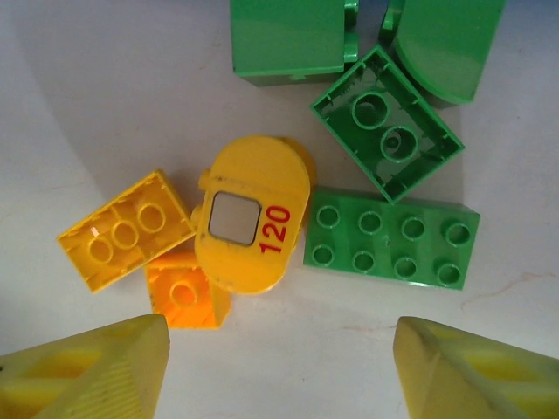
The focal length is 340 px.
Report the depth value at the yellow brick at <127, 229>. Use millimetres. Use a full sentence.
The camera is separated from the yellow brick at <127, 229> by 152 millimetres.
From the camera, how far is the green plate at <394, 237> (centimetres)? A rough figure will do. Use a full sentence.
The green plate at <394, 237> has a depth from the camera of 13 centimetres.
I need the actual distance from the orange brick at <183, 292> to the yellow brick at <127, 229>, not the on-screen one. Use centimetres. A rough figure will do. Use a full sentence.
The vector from the orange brick at <183, 292> to the yellow brick at <127, 229> has a length of 4 centimetres.
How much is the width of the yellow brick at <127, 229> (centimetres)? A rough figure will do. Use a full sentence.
The yellow brick at <127, 229> is roughly 3 centimetres across.
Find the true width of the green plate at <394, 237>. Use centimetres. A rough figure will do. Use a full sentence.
The green plate at <394, 237> is approximately 3 centimetres in width.
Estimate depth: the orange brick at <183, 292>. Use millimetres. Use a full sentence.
The orange brick at <183, 292> sits 155 millimetres from the camera.
